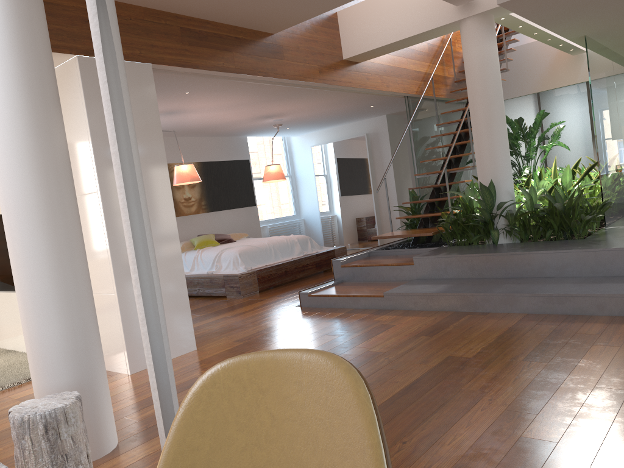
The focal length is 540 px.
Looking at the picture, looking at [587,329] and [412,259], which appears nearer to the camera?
[587,329]

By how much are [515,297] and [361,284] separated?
176 cm

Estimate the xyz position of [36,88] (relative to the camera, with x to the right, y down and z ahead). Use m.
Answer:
(-1.24, -0.66, 2.43)

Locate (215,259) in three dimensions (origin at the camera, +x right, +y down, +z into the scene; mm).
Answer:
(-1280, 343, 7159)

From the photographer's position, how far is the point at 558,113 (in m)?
8.84

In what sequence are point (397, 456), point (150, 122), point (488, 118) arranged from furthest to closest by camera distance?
point (488, 118) → point (150, 122) → point (397, 456)

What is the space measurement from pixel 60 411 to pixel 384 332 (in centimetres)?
249

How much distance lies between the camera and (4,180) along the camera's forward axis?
2410 mm

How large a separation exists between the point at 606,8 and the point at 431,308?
2.85 meters

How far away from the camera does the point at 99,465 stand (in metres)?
2.47

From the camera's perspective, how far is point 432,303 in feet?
14.7

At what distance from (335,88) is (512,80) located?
432 cm

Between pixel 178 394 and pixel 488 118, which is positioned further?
pixel 488 118

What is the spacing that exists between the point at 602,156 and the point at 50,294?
207 inches

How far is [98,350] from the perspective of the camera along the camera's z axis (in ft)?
8.54

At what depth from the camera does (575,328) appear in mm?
3479

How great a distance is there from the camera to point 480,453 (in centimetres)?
210

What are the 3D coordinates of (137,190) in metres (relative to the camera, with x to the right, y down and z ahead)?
(-0.72, -0.18, 2.23)

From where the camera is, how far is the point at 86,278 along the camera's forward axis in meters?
2.58

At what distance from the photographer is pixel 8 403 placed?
3.60m

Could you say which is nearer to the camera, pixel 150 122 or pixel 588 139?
pixel 150 122

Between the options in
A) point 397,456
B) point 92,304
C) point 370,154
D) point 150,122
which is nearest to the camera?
point 397,456

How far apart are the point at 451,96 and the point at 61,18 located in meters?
6.01
